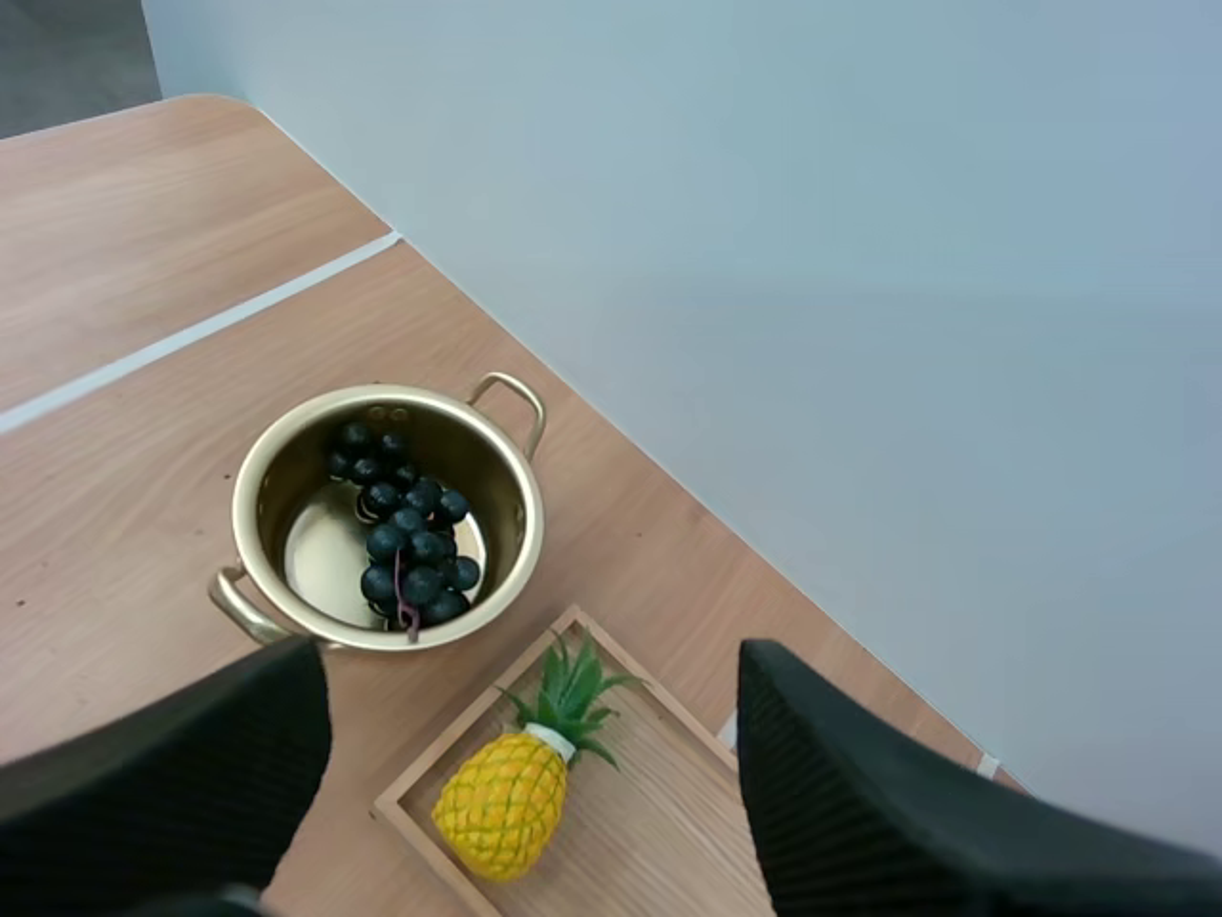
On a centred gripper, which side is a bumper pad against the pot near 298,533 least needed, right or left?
right
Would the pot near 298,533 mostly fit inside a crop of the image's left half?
yes
